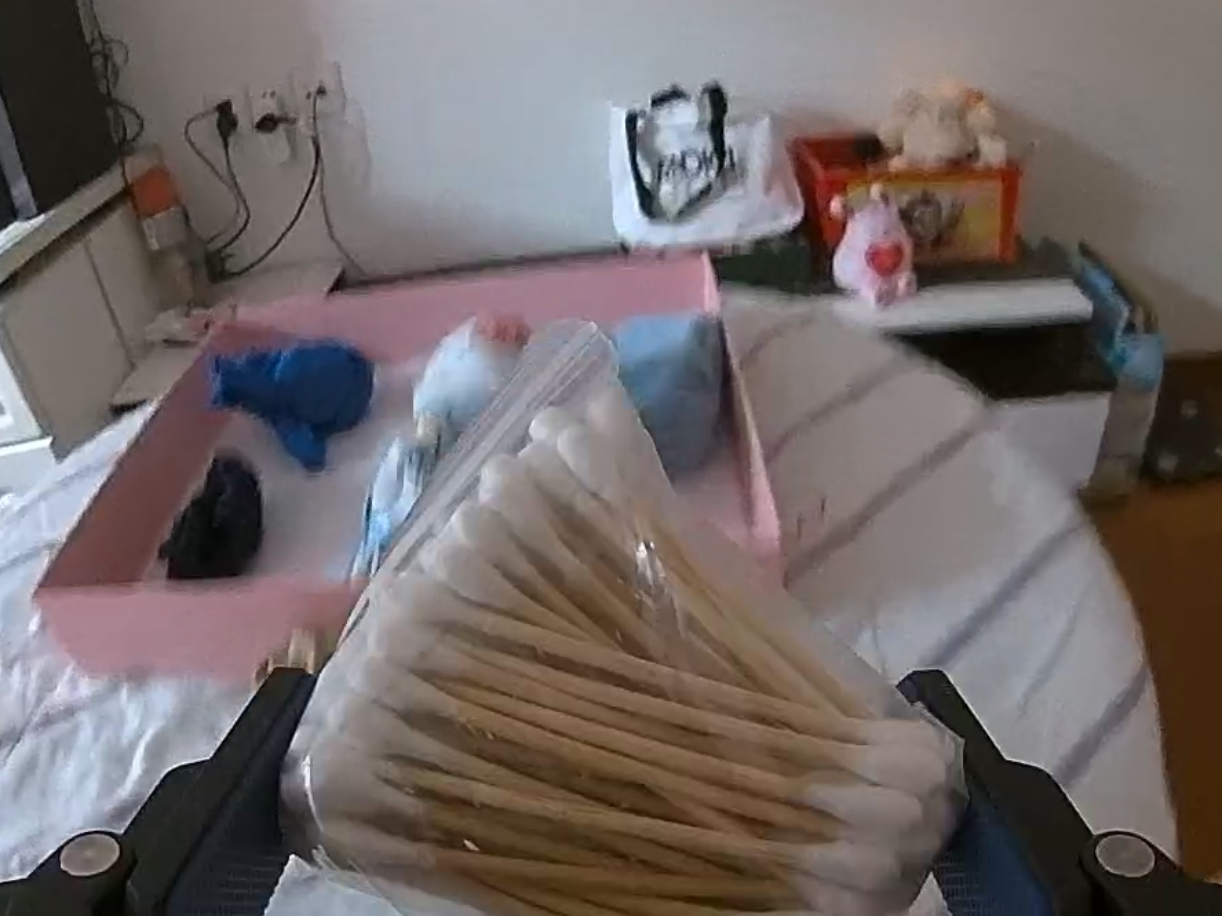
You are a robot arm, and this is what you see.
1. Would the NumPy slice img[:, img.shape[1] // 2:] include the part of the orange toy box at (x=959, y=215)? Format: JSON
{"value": "yes"}
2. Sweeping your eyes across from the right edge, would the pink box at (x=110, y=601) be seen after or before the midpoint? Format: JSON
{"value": "after"}
